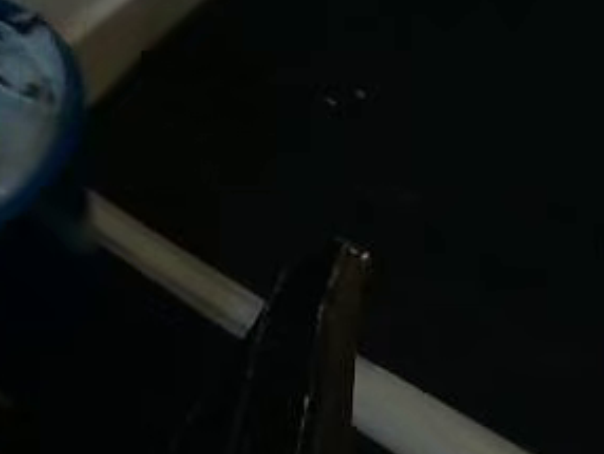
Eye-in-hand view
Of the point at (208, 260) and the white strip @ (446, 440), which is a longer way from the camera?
point at (208, 260)

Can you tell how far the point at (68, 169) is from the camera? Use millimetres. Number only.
723

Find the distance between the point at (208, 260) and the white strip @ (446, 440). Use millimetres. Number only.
310

